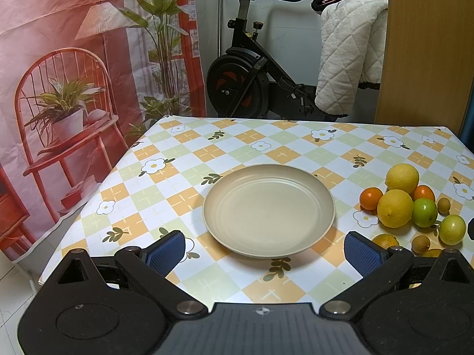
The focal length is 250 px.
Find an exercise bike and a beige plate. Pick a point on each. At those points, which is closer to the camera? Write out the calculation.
Exercise bike: pixel (241, 89), depth ≈ 140.0 cm
Beige plate: pixel (260, 211), depth ≈ 38.9 cm
Depths: 38.9 < 140.0
Closer to the camera: beige plate
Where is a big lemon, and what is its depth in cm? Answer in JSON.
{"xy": [395, 208], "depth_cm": 32.3}
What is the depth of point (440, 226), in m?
0.312
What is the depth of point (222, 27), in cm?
152.0
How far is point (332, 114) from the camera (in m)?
0.989
